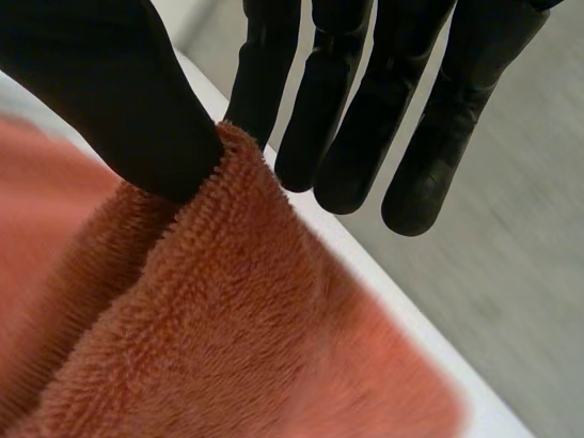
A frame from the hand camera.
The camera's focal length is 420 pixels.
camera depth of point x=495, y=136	58.4 cm.
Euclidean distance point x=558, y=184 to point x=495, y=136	10.1 cm.
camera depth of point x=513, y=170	57.1 cm.
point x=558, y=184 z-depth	54.3 cm.
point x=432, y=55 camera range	63.2 cm.
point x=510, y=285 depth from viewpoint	56.5 cm.
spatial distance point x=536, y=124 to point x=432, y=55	17.9 cm.
